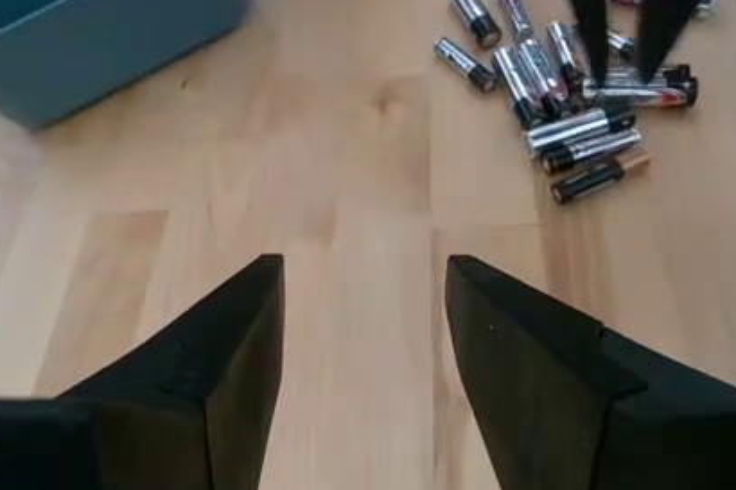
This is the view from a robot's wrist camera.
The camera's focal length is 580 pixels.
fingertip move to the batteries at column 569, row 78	right by 4 in, up by 0 in, forward by 8 in
